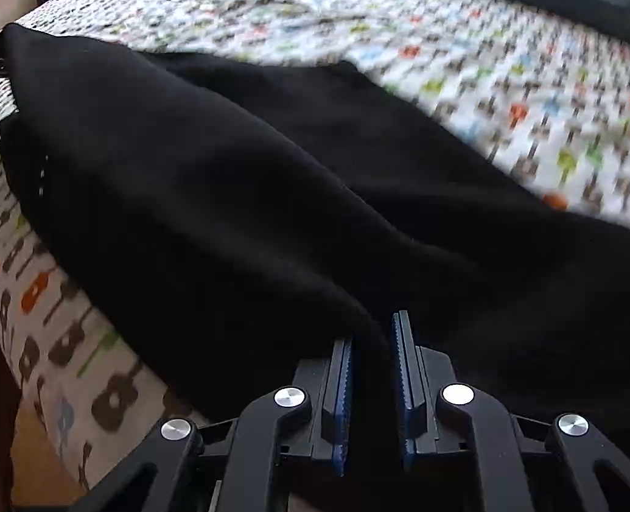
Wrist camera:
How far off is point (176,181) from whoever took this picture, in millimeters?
Roughly 161 millimeters.
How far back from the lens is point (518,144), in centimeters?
Roughly 27 centimeters.
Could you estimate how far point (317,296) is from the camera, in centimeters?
Roughly 13 centimeters.
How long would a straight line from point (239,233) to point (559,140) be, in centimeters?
Roughly 30 centimeters.
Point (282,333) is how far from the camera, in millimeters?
Roughly 134 millimeters.
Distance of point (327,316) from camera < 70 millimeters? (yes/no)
No.
